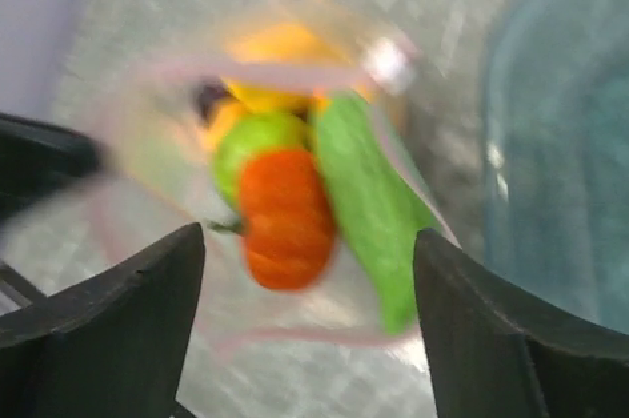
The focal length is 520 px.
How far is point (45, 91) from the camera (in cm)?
68.8
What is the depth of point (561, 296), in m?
0.323
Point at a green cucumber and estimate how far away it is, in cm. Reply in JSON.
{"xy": [380, 214], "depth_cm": 25.1}
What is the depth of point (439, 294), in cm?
11.0
